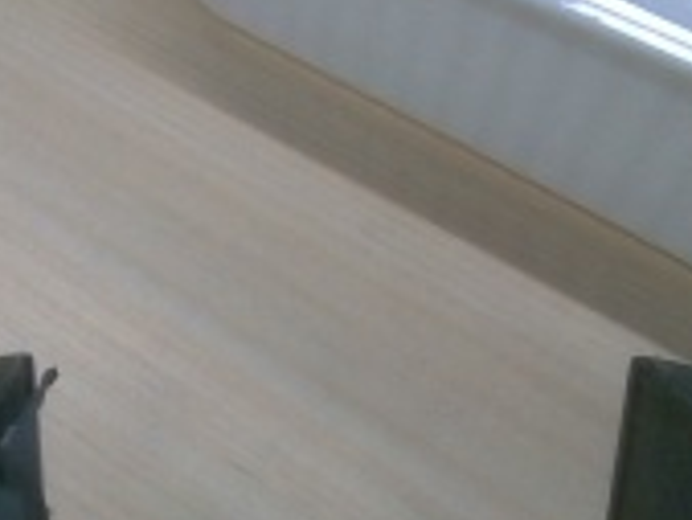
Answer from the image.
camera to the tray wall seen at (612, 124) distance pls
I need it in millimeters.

141 mm

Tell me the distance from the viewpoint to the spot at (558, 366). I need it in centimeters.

14.6 cm

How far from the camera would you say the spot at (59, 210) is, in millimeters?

154 mm

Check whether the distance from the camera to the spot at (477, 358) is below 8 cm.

no

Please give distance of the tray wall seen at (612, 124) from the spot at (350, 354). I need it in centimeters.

5.2 cm

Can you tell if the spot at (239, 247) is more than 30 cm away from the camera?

no

